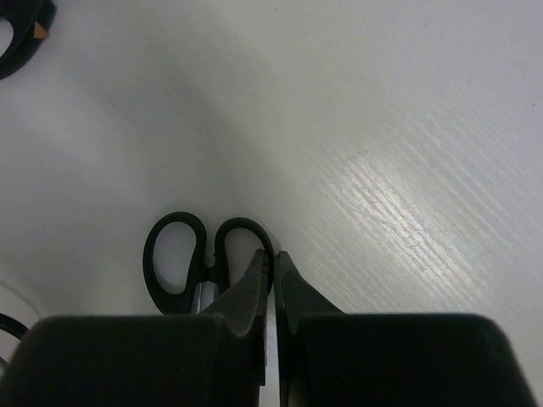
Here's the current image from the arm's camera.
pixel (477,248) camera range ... 15.0 centimeters
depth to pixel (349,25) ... 13.5 centimeters
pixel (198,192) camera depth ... 14.7 centimeters
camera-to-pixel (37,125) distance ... 14.1 centimeters
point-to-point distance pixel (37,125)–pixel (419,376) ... 16.5 centimeters
